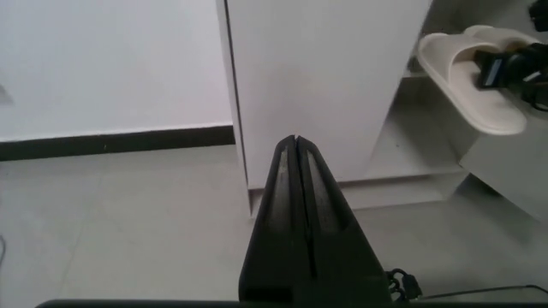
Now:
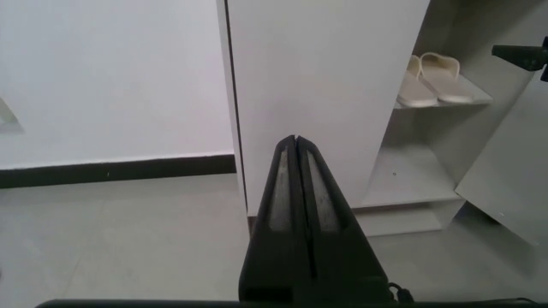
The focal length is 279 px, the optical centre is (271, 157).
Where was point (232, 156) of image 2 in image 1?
[231, 128]
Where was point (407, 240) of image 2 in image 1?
[407, 212]
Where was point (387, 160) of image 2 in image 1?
[390, 131]
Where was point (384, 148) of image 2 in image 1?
[386, 122]
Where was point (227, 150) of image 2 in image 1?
[225, 121]
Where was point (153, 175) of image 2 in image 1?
[151, 148]
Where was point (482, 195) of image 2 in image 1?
[487, 168]
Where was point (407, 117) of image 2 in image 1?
[412, 86]
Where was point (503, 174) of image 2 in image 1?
[511, 146]
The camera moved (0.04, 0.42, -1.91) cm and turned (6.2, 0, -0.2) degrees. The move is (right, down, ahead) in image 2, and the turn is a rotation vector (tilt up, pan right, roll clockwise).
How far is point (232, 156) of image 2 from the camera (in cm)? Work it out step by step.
Same point in image 1: (231, 128)
Lens distortion: small
Without the rotation = (231, 128) rotated by (-6.2, 0, 0.2) degrees = (231, 158)
Parallax in y = 158 - 156 = 2 px, too small to triangulate
Depth by eye ≈ 82.5 cm
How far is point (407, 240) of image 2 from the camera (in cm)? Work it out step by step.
Same point in image 1: (407, 212)
Lens distortion: small
Without the rotation = (407, 212) rotated by (-6.2, 0, 0.2) degrees = (411, 245)
Parallax in y = 245 - 240 = 5 px, too small to triangulate
Depth by eye ≈ 73.6 cm
